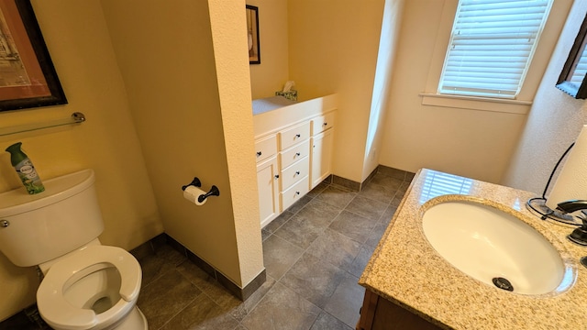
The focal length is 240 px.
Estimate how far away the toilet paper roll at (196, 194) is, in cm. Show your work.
Edge pixels: (185, 188), (206, 201)
Physical size ~ 11.8 cm
Apparent size = sqrt((206 - 185)**2 + (201 - 188)**2) = 25 px
Distance = focal length * physical size / apparent size = 240 * 11.8 / 25 = 113.3 cm
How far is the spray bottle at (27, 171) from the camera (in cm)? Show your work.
Edge pixels: (11, 144), (37, 193)
Physical size ~ 24.1 cm
Apparent size = sqrt((37 - 11)**2 + (193 - 144)**2) = 55 px
Distance = focal length * physical size / apparent size = 240 * 24.1 / 55 = 105.2 cm
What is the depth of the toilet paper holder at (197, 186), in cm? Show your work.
Edge pixels: (187, 199), (215, 185)
Physical size ~ 15.2 cm
Apparent size = sqrt((215 - 187)**2 + (199 - 185)**2) = 31 px
Distance = focal length * physical size / apparent size = 240 * 15.2 / 31 = 117.7 cm
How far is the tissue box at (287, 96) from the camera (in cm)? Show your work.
Edge pixels: (275, 95), (297, 94)
Physical size ~ 21.4 cm
Apparent size = sqrt((297 - 275)**2 + (95 - 94)**2) = 22 px
Distance = focal length * physical size / apparent size = 240 * 21.4 / 22 = 233.5 cm
